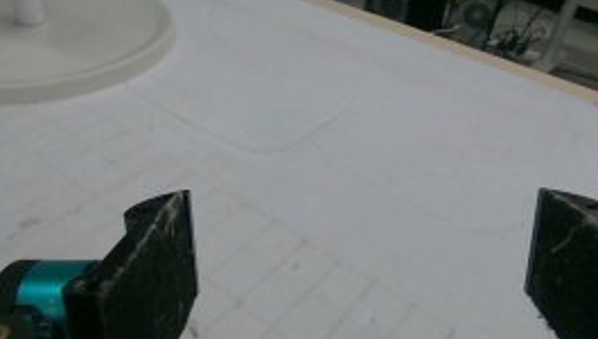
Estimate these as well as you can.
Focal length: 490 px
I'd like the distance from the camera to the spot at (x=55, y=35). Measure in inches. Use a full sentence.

The spot at (x=55, y=35) has a depth from the camera of 14.8 inches.

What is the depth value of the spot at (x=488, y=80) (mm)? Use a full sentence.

Along the camera's viewing axis, the spot at (x=488, y=80) is 390 millimeters out.

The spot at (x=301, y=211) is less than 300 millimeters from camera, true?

yep

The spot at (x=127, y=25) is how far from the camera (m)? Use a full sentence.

From the viewpoint of this photo, the spot at (x=127, y=25) is 0.396 meters away.

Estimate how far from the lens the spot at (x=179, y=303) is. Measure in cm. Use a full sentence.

The distance from the camera to the spot at (x=179, y=303) is 9.1 centimeters.

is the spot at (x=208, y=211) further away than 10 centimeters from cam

yep

